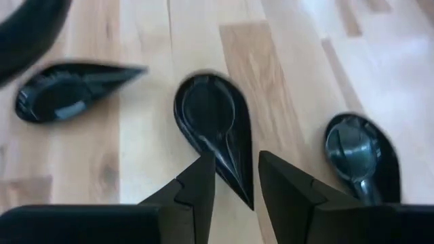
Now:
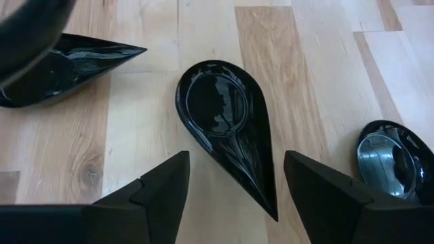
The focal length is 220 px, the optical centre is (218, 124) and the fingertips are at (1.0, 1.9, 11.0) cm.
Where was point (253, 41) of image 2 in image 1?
[236, 53]
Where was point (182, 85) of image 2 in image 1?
[177, 97]
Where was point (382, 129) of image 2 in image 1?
[344, 120]
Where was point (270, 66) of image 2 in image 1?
[252, 74]
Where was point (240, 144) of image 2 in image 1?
[226, 143]
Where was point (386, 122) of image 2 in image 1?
[348, 114]
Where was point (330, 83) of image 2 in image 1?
[303, 84]
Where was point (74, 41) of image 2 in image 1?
[86, 68]
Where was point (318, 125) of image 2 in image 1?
[294, 120]
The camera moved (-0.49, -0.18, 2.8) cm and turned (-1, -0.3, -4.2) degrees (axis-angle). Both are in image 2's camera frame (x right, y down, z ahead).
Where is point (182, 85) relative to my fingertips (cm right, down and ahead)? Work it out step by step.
Match in image 1: (177, 97)
Lens distortion: small
With the camera's turn undone = (177, 97) rotated by (1, 0.3, 4.2) degrees = (180, 90)
Parallax in y = 90 − 85 = 5 px, too small to triangulate
Depth ≈ 12.4 cm
Right of the camera = (x − centre x) × depth ÷ focal length = (182 − 218) × 12.4 ÷ 220 = -2.0 cm
Down from the camera = (y − centre y) × depth ÷ focal length = (85 − 124) × 12.4 ÷ 220 = -2.2 cm
From the fingertips = (right, down, depth) − fingertips = (-2.0, -2.2, 12.4) − (1.0, 1.9, 11.0) = (-3.0, -4.1, 1.4) cm
Would closing now pinch that exact spot? no
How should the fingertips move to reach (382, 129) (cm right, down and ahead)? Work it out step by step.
Match in image 1: (344, 120)
Lens distortion: small
With the camera's turn undone = (344, 120) rotated by (1, 0.3, 4.2) degrees = (346, 125)
Parallax in x = 346 − 382 = -36 px
Pixels from centre = 346 − 218 = 128 px
Depth = (focal length × move right − pixels from centre × move ahead) ÷ parallax = (220 × (-0.49) − 128 × 2.8) ÷ (-36) = (-107.8 − 358.4) ÷ (-36) = -466.2 ÷ (-36) = 12.9 cm
Right of the camera = (x − centre x) × depth ÷ focal length = (382 − 218) × 12.9 ÷ 220 = 9.6 cm
Down from the camera = (y − centre y) × depth ÷ focal length = (129 − 124) × 12.9 ÷ 220 = 0.3 cm
From the fingertips = (right, down, depth) − fingertips = (9.6, 0.3, 12.9) − (1.0, 1.9, 11.0) = (8.6, -1.6, 1.9) cm
Would closing now pinch that exact spot? no
